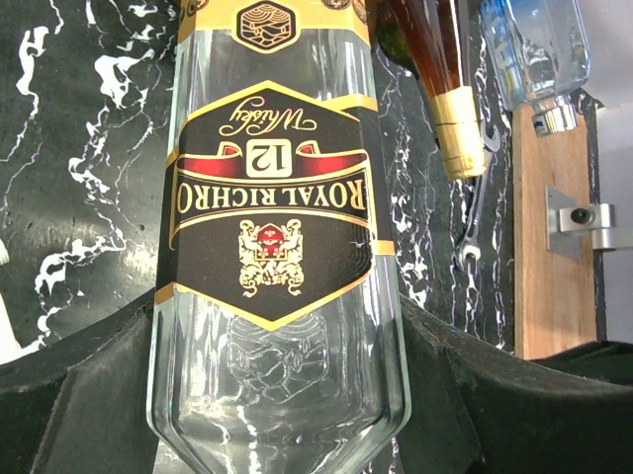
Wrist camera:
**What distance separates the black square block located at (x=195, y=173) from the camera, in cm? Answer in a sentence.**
This image doesn't seem to have a black square block in it.

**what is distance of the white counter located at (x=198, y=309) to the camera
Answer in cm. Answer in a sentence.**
I can't see the white counter here.

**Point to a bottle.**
(x=274, y=217)

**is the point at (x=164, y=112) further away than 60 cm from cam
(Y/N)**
N

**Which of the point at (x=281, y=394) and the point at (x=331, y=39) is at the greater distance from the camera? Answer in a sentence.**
Between the point at (x=281, y=394) and the point at (x=331, y=39), the greater distance from the camera belongs to the point at (x=331, y=39).

